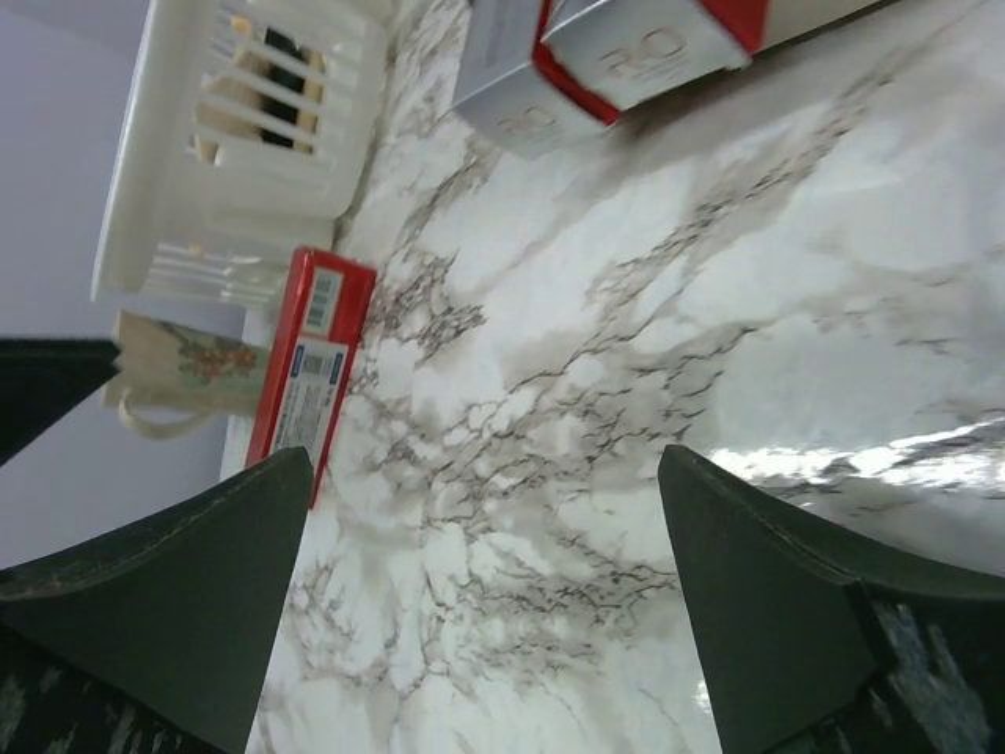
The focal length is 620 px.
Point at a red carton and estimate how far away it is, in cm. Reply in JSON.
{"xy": [330, 289], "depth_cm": 42.2}
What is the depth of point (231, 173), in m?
0.427
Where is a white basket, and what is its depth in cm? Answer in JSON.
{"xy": [197, 228], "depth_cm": 44.6}
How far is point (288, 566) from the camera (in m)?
0.135
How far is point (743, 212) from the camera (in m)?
0.196
